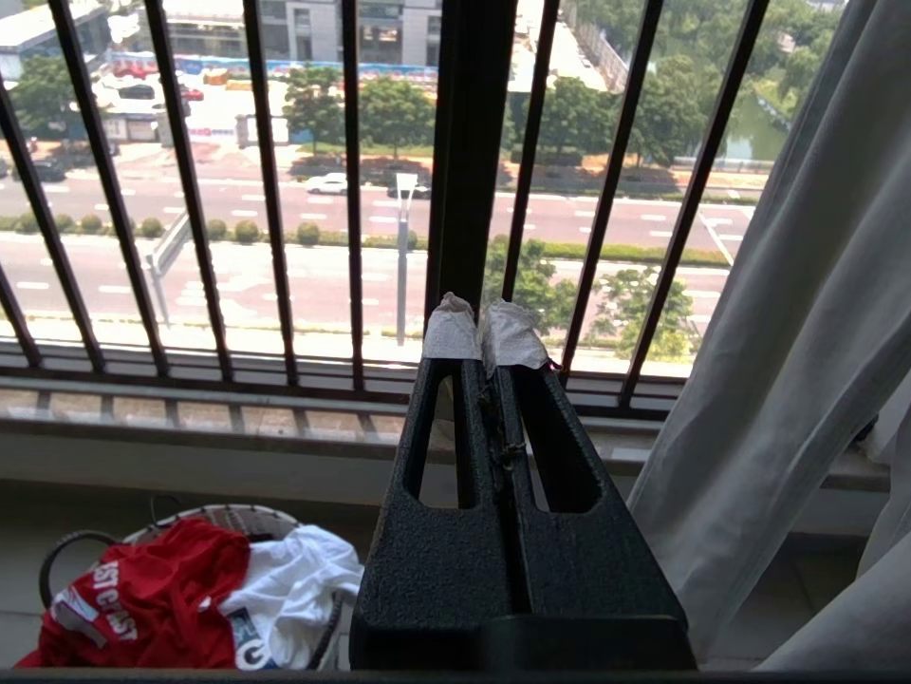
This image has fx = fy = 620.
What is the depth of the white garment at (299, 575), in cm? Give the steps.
Actual span ≈ 15.5 cm
Edge pixels: (258, 633), (330, 533)
Span in pixels = sqrt((330 - 258)^2 + (633 - 533)^2) = 123 px
Depth = focal length * actual span / span in pixels = 620 * 15.5 / 123 = 78.1 cm
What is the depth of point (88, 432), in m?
1.15
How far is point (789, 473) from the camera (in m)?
0.51
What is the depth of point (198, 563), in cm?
82.4
